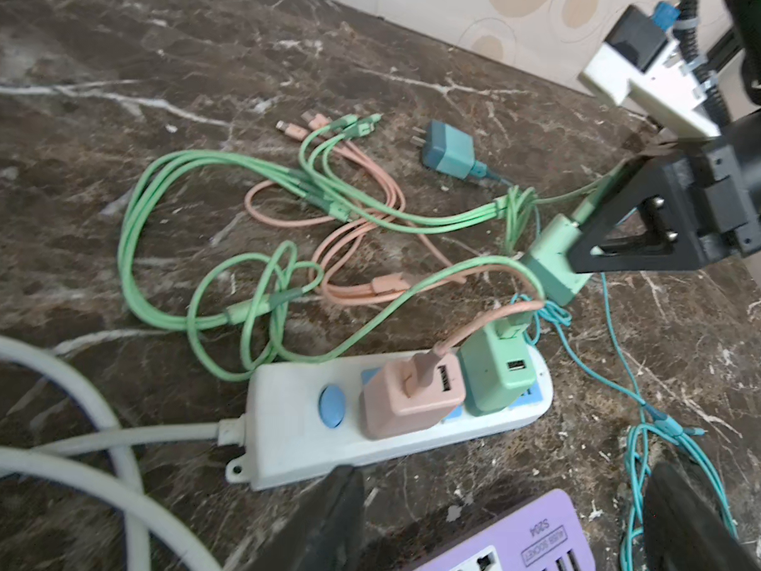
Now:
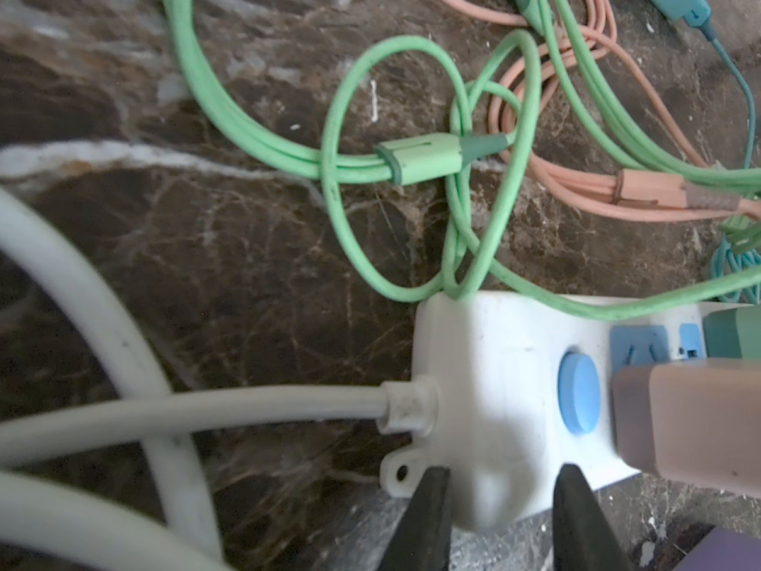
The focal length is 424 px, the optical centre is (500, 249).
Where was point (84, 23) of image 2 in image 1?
[91, 288]
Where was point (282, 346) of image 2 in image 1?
[180, 406]
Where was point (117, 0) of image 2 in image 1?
[105, 276]
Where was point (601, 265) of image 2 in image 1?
[403, 337]
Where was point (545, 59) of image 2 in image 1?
[347, 233]
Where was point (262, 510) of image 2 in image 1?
[170, 480]
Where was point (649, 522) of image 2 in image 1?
[454, 493]
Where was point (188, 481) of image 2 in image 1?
[127, 462]
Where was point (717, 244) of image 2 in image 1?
hidden
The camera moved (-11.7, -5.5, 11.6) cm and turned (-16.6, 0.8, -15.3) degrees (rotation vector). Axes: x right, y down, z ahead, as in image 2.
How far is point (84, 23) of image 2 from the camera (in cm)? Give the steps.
Same point in image 1: (91, 288)
Lens distortion: small, but non-square pixels can throw off triangulation
Depth by eye ~ 8.7 cm
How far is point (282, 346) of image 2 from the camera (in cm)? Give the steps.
Same point in image 1: (180, 406)
Lens distortion: small, but non-square pixels can throw off triangulation
Depth by eye ~ 9.9 cm
